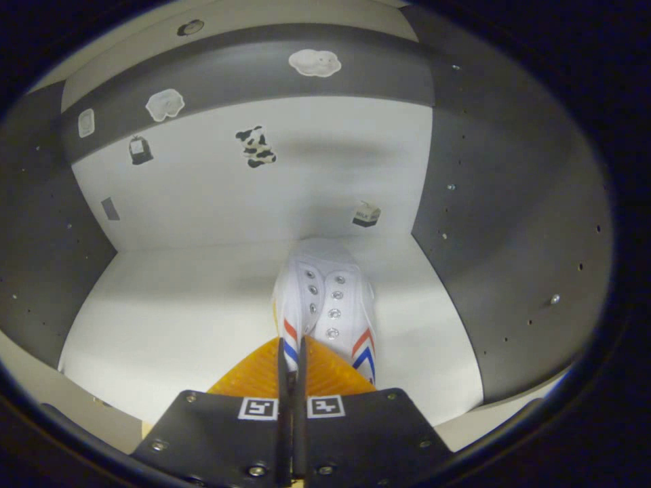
In this image, the depth of the spot at (226, 200) is roughly twenty-three centimetres.
The distance from the camera to the spot at (218, 173) comes out to twenty-one centimetres.
Seen from the camera, the spot at (279, 154) lies further off than the spot at (173, 390) by about nine centimetres.
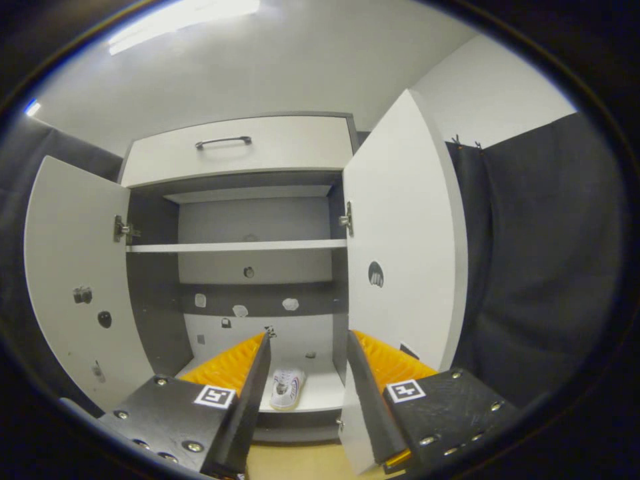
In this image, the depth of the spot at (218, 108) is roughly one hundred fifteen centimetres.
The distance from the camera to the spot at (345, 145) comes out to thirty-nine centimetres.
